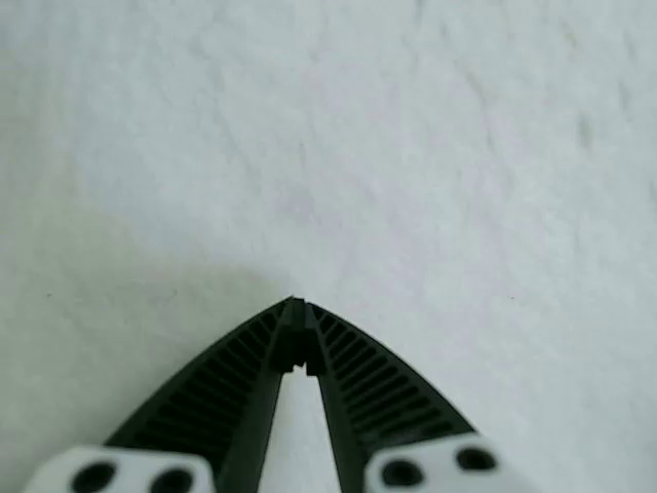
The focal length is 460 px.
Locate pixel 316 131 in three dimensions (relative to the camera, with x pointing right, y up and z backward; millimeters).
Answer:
(-3, 34, -137)

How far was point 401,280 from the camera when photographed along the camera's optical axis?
0.133 metres

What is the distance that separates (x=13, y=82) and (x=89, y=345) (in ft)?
0.263

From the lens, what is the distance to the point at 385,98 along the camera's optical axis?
5.46 inches

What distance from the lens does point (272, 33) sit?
0.458 ft

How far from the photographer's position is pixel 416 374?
9.6cm

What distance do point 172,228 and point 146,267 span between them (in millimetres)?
13

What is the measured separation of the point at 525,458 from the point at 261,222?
3.92 inches

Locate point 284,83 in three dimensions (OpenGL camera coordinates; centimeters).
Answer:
(-1.3, 4.8, -13.8)

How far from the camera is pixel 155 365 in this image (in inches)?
5.07

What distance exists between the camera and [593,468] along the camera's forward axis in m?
0.130

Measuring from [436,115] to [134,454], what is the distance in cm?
11.5

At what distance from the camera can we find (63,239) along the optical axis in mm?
131

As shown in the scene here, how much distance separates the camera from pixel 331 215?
135mm

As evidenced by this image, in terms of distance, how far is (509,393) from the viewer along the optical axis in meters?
0.131

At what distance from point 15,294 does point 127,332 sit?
0.033 metres

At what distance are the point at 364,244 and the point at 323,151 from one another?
1.18 inches

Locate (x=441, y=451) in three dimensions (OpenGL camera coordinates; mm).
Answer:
(18, -33, -75)
